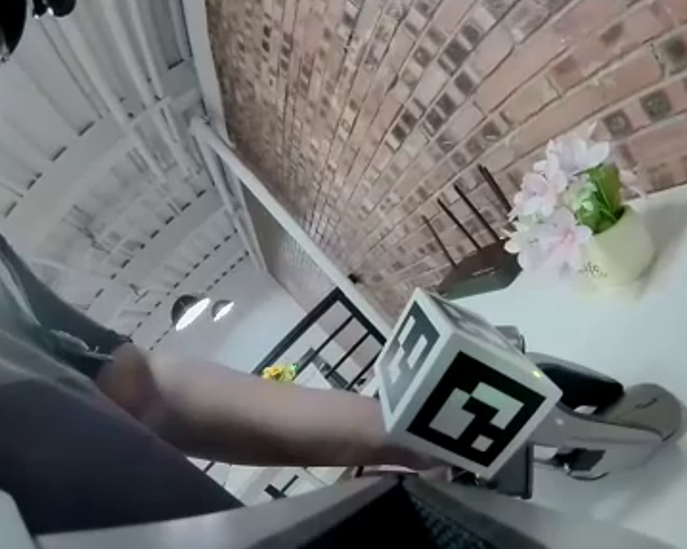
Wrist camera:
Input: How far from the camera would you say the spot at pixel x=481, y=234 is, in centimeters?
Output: Looks like 86.4cm.
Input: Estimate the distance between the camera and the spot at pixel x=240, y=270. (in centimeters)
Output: Its depth is about 436.6cm.
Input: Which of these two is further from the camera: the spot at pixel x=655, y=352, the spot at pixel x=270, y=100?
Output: The spot at pixel x=270, y=100 is the farther one.
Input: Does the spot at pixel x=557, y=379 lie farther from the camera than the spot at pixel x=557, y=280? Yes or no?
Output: no
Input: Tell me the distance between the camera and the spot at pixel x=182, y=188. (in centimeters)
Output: Somewhere near 317.3cm.
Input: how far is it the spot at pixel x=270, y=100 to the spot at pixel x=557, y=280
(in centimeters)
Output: That's roughly 145.4cm.
